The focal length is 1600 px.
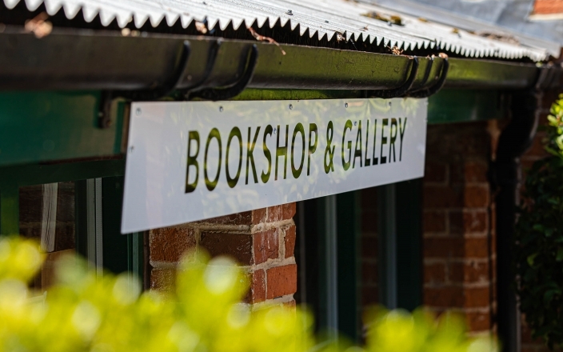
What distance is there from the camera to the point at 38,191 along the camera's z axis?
14.2ft

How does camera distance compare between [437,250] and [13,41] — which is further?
[437,250]

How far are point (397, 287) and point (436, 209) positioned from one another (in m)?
0.55

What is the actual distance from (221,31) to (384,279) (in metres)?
5.39

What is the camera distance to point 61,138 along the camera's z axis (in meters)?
2.61

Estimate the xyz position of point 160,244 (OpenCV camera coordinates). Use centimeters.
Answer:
(-33, 19, 436)

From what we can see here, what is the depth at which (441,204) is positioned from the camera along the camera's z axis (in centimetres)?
796

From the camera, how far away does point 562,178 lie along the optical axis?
662 centimetres

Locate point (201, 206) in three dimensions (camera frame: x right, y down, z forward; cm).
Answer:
(-16, 6, 319)

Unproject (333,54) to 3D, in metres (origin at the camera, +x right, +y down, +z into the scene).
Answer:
(0.12, -0.28, 3.74)

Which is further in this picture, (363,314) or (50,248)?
(363,314)

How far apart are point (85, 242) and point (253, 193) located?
44.2 inches

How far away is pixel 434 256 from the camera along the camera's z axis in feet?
26.3

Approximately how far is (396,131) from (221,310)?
3516 millimetres

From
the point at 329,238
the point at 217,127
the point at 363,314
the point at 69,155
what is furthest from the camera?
the point at 363,314

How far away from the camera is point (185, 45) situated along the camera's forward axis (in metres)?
2.72

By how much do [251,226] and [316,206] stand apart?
3933 mm

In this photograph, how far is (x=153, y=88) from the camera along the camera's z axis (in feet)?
9.14

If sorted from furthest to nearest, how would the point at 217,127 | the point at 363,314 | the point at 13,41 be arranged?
the point at 363,314 → the point at 217,127 → the point at 13,41

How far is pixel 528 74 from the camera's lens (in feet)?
22.0

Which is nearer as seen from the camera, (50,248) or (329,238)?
(50,248)

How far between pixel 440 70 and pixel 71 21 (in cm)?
247

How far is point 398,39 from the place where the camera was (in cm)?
461
